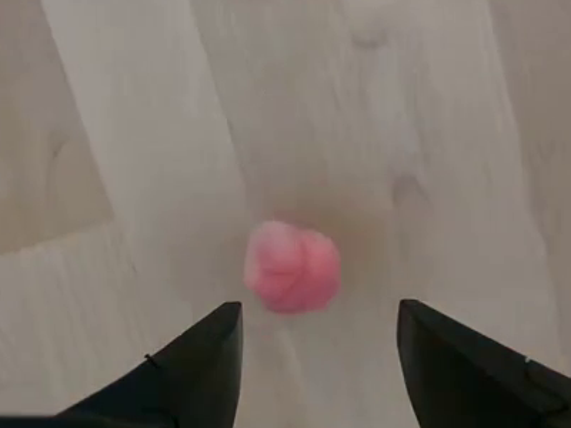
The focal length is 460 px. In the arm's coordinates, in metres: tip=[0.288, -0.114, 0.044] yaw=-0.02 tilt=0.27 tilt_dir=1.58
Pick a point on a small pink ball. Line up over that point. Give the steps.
Small pink ball: at (293, 253)
Where the gripper would land: (311, 294)
Offset right in the image ~ -0.006 m
Offset up in the image ~ 0.012 m
Image right, in the arm's axes = (cos(yaw), sin(yaw)) = (cos(-0.02), sin(-0.02)) = (1.000, -0.020)
Image up, in the arm's axes = (-sin(yaw), cos(yaw)) = (0.020, 1.000)
Move = offset right * image right + offset up * image up = -0.006 * (1.000, -0.020) + 0.012 * (0.020, 1.000) = (-0.006, 0.012) m
Target = tip + move = (0.288, -0.114) + (-0.006, 0.012) = (0.282, -0.102) m
Distance to move = sqrt((-0.006)**2 + 0.012**2) = 0.013 m
Lined up before the move (within 0.02 m)? 0.013 < 0.02, so yes
